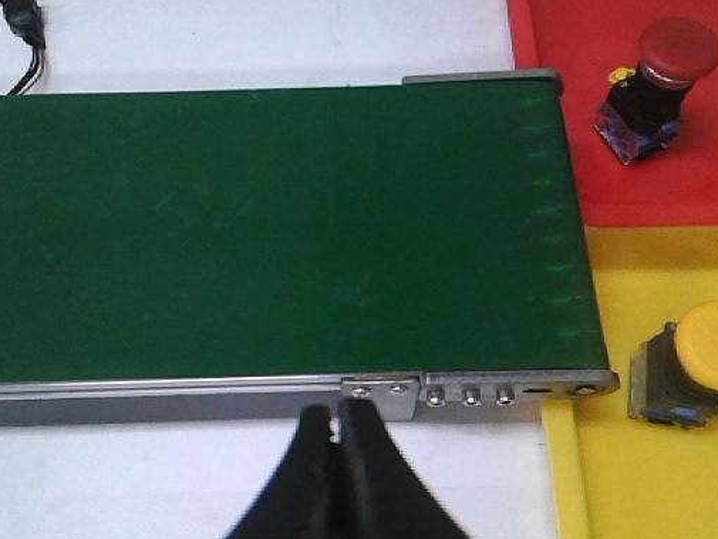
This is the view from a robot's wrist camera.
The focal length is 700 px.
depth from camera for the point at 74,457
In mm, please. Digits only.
341
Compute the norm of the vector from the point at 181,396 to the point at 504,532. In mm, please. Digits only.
160
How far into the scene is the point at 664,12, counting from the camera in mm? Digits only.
459
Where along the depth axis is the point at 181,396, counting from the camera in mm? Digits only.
297
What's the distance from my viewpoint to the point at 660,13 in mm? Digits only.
459
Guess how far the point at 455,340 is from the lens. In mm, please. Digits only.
295
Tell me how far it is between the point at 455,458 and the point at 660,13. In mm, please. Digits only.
316
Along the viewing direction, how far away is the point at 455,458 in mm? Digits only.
342
